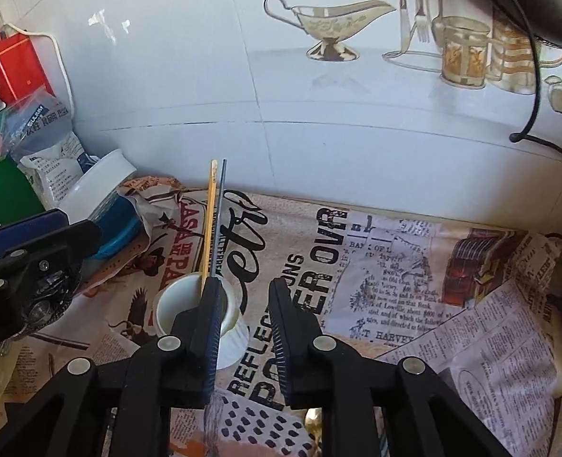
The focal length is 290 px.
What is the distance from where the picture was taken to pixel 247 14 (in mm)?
256

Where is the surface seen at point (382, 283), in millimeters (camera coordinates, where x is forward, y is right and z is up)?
(379, 139, -75)

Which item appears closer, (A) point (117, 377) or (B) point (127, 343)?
(A) point (117, 377)

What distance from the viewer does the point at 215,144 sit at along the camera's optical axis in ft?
1.365

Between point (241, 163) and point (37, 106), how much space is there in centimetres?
37.2

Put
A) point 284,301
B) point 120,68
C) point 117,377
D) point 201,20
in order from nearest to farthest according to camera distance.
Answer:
point 117,377
point 284,301
point 201,20
point 120,68

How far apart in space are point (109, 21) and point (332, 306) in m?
0.502

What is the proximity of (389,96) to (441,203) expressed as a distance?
0.551 ft

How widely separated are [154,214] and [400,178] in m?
0.399

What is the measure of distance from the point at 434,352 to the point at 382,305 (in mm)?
96

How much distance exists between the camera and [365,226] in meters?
0.389

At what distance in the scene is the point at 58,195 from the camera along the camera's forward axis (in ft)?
1.149

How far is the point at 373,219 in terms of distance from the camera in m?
0.385

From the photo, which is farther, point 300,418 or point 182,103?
point 182,103

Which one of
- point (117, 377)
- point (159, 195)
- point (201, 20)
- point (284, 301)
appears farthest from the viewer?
point (159, 195)

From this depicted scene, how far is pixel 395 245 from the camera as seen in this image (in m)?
0.415

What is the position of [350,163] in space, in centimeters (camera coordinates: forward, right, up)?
(37.1, 9.2, 8.4)

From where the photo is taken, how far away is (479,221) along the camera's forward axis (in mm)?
358

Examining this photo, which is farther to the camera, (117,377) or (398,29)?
(398,29)

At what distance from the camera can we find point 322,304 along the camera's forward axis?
37.1 cm

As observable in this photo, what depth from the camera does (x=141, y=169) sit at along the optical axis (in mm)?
510

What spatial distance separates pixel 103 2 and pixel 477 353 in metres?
0.678

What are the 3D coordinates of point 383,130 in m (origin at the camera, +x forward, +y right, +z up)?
(0.321, 0.124, 0.114)
